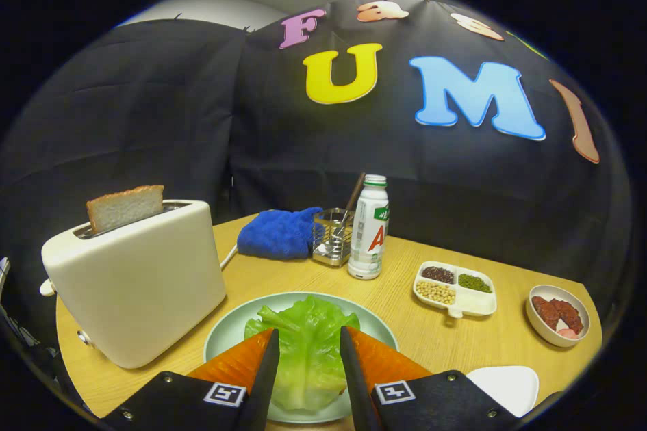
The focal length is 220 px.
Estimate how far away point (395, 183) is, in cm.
54.7
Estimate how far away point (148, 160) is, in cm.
65.5
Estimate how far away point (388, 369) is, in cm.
8.2
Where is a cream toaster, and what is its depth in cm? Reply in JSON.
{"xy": [141, 282], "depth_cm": 15.8}
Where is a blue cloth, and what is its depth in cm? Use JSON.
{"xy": [278, 232], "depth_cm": 45.8}
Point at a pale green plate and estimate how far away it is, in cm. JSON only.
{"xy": [223, 336], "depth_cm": 20.6}
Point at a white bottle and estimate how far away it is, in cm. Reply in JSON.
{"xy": [369, 228], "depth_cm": 35.6}
